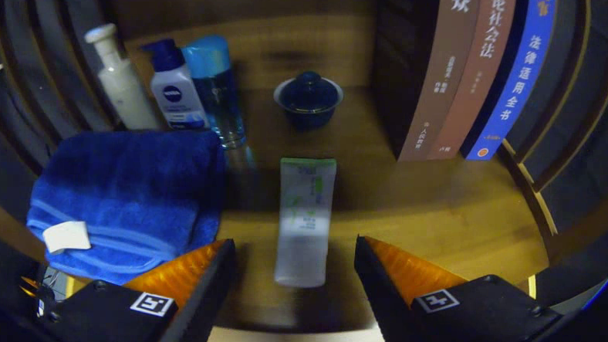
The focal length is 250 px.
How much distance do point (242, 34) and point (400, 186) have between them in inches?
11.23

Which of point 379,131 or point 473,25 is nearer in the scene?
point 473,25

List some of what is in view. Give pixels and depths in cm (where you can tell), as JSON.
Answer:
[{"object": "dark blue cap", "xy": [161, 53], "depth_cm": 20.0}, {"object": "cream pump bottle", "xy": [121, 81], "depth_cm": 19.8}, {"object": "folded blue towel", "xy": [129, 201], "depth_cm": 15.6}, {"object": "small dark lidded cup", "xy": [308, 99], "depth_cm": 25.0}, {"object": "white tube", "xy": [305, 220], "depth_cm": 21.2}, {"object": "clear blue bottle", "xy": [214, 85]}]

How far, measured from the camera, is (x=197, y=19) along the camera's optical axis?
0.828 feet

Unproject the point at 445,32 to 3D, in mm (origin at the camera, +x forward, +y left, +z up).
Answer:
(131, -102, 107)

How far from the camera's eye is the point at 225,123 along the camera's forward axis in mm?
244

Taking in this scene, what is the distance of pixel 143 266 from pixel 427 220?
0.772 feet

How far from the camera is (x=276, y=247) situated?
0.198 meters

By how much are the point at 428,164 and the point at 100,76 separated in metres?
0.372

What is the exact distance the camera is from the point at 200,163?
19.4 cm

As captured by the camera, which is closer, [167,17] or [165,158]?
[165,158]

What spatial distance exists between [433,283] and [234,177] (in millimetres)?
209

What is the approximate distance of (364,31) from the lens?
0.274 meters

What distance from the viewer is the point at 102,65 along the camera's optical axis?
179 mm

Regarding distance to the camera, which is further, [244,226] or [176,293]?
[244,226]

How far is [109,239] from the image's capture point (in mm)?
143

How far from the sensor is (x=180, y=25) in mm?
255

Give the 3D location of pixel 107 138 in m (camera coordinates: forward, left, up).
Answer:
(0.190, 0.192, 0.029)
